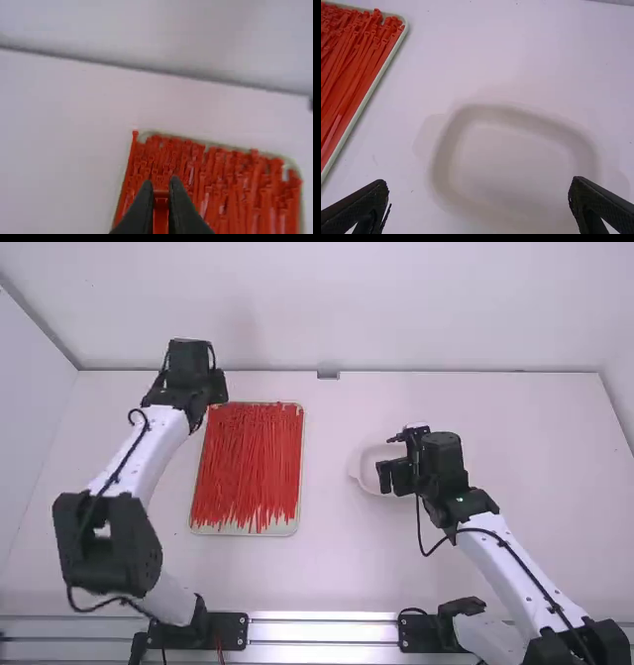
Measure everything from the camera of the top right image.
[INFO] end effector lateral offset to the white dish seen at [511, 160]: Right 42 millimetres
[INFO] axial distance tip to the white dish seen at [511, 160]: 132 millimetres
